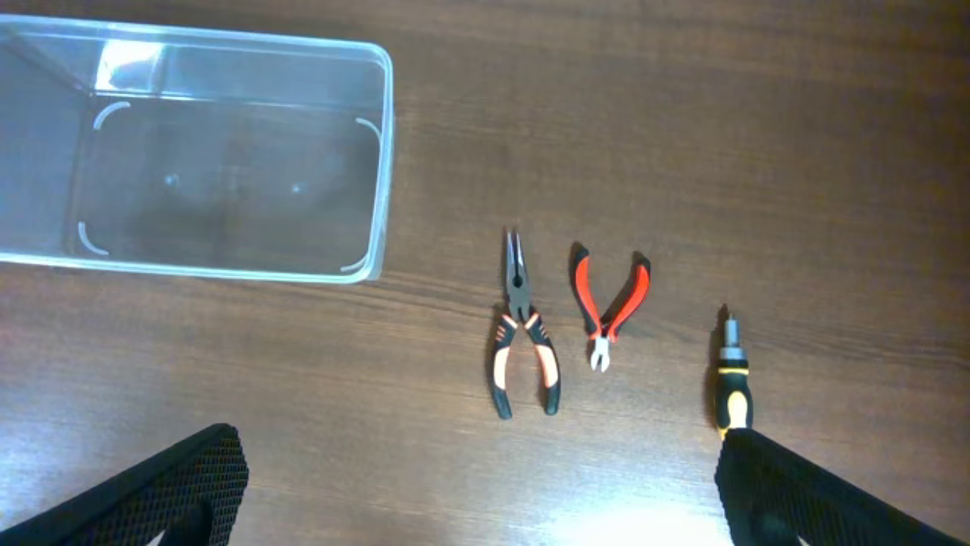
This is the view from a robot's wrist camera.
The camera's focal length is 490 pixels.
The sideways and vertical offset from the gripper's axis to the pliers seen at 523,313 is 0.04 metres to the right and 0.15 metres down.
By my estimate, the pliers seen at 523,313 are 0.45 metres from the camera.
